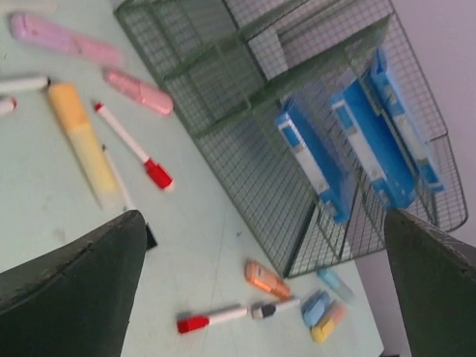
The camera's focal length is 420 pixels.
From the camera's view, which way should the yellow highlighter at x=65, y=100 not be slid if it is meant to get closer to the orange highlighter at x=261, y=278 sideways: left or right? Left
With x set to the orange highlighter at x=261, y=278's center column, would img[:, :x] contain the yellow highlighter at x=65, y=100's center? Yes
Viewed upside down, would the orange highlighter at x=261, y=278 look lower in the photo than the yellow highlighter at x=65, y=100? No
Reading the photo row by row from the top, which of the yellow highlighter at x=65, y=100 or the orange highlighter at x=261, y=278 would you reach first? The yellow highlighter
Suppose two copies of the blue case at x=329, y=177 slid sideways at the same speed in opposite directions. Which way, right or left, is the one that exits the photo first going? Right
